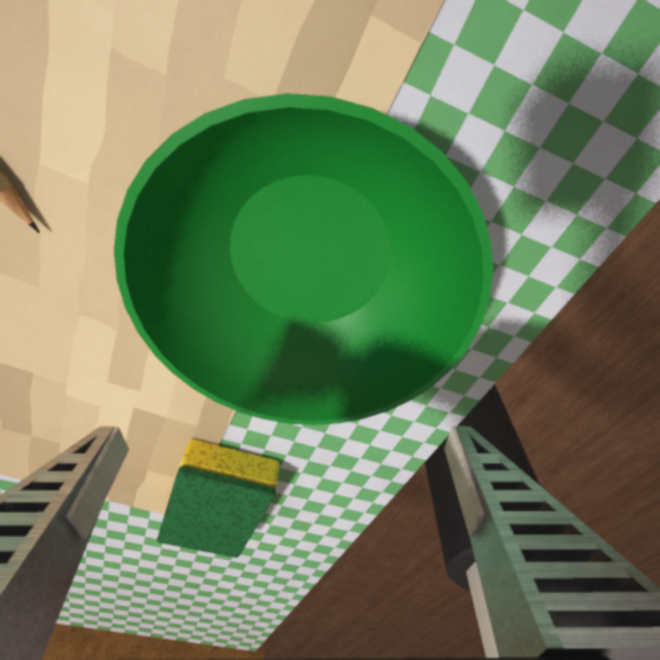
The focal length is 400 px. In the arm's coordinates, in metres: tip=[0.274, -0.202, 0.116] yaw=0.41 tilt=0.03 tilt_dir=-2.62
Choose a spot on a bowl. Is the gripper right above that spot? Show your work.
Bowl: at (303, 259)
Going straight down, the gripper lands at: (307, 282)
Error right in the image: about -0.001 m
Error up in the image: about 0.010 m
Image right, in the arm's axes = (cos(yaw), sin(yaw)) = (cos(0.41), sin(0.41)) = (0.917, 0.399)
Image up, in the arm's axes = (-sin(yaw), cos(yaw)) = (-0.399, 0.917)
Move = error right * image right + error up * image up = -0.001 * (0.917, 0.399) + 0.010 * (-0.399, 0.917) = (-0.005, 0.009) m
Goal = tip + move = (0.274, -0.202) + (-0.005, 0.009) = (0.269, -0.193) m
Length of the move = sqrt((-0.005)^2 + 0.009^2) = 0.010 m
Lined up (within 0.02 m)? 0.010 < 0.02, so yes
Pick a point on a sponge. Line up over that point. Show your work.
Sponge: at (217, 499)
Going straight down, the gripper lands at: (307, 282)
Error right in the image: about -0.054 m
Error up in the image: about -0.135 m
Image right, in the arm's axes = (cos(yaw), sin(yaw)) = (cos(0.41), sin(0.41)) = (0.917, 0.399)
Image up, in the arm's axes = (-sin(yaw), cos(yaw)) = (-0.399, 0.917)
Move = error right * image right + error up * image up = -0.054 * (0.917, 0.399) + (-0.135) * (-0.399, 0.917) = (0.004, -0.145) m
Goal = tip + move = (0.274, -0.202) + (0.004, -0.145) = (0.278, -0.347) m
Length of the move = sqrt(0.004^2 + (-0.145)^2) = 0.145 m
Lined up already (within 0.02 m)? 0.145 >= 0.02, so no
